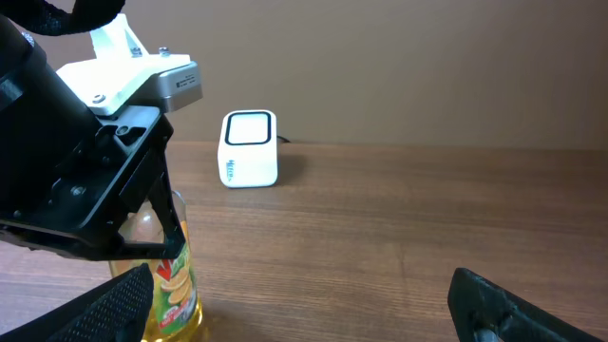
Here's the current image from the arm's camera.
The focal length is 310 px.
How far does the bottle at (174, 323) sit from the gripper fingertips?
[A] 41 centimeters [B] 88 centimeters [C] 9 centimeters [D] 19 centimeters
D
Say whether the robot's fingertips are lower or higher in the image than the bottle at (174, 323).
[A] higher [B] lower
A
